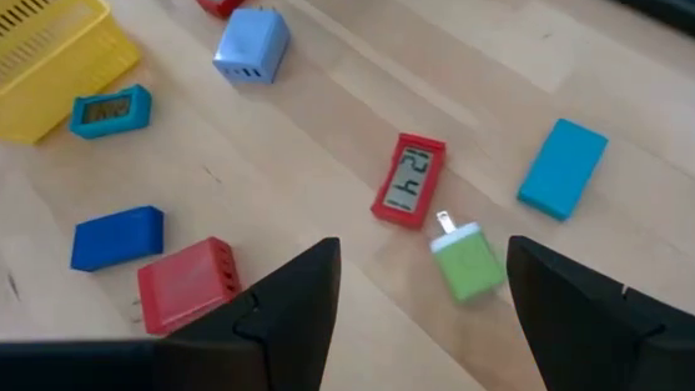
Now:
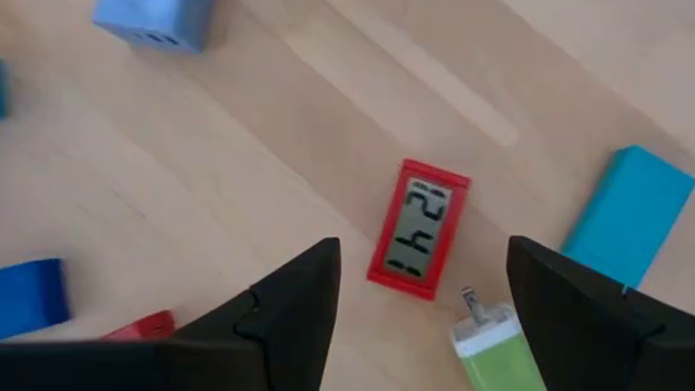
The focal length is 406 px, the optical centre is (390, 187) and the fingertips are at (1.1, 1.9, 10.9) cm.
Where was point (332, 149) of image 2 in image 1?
[352, 135]
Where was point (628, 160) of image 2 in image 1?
[557, 128]
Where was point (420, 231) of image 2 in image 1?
[411, 180]
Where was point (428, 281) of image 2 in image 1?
[416, 213]
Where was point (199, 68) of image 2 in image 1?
[271, 92]
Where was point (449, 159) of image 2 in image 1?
[433, 138]
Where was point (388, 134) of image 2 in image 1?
[391, 125]
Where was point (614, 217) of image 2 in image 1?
[550, 164]
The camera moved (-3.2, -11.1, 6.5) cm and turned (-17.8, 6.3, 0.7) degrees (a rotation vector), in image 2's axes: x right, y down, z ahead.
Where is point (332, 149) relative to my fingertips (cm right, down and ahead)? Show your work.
Same point in image 1: (352, 135)
Lens distortion: small
Corrected for the turn = (352, 135) rotated by (17.8, -6.3, -0.7) degrees = (298, -5)
Shift in y = -5 - 149 = -154 px
Pixels from centre = -5 - 187 = -192 px
Depth = (focal length * move down - pixels from centre * move ahead) / shift = (406 * (-11.1) - (-192) * 6.5) / (-154) = (-4506.6 - (-1248)) / (-154) = -3258.6 / (-154) = 21.2 cm
Right of the camera = (x - centre x) * depth / focal length = (332 - 390) * 21.2 / 406 = -3.0 cm
Down from the camera = (y - centre y) * depth / focal length = (149 - 187) * 21.2 / 406 = -2.0 cm
From the fingertips = (right, down, depth) - fingertips = (-3.0, -2.0, 21.2) - (1.1, 1.9, 10.9) = (-4.1, -3.9, 10.3) cm
Would the fingertips close on that exact spot? no
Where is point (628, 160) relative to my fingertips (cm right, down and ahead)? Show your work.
Same point in image 1: (557, 128)
Lens distortion: small
Corrected for the turn = (557, 128) rotated by (17.8, -6.3, -0.7) degrees = (519, -8)
Shift in y = -8 - 160 = -168 px
Pixels from centre = -8 - 187 = -195 px
Depth = (focal length * move down - pixels from centre * move ahead) / shift = (406 * (-11.1) - (-195) * 6.5) / (-168) = (-4506.6 - (-1267.5)) / (-168) = -3239.1 / (-168) = 19.3 cm
Right of the camera = (x - centre x) * depth / focal length = (628 - 390) * 19.3 / 406 = 11.3 cm
Down from the camera = (y - centre y) * depth / focal length = (160 - 187) * 19.3 / 406 = -1.3 cm
From the fingertips = (right, down, depth) - fingertips = (11.3, -1.3, 19.3) - (1.1, 1.9, 10.9) = (10.2, -3.2, 8.4) cm
Would the fingertips close on that exact spot? no
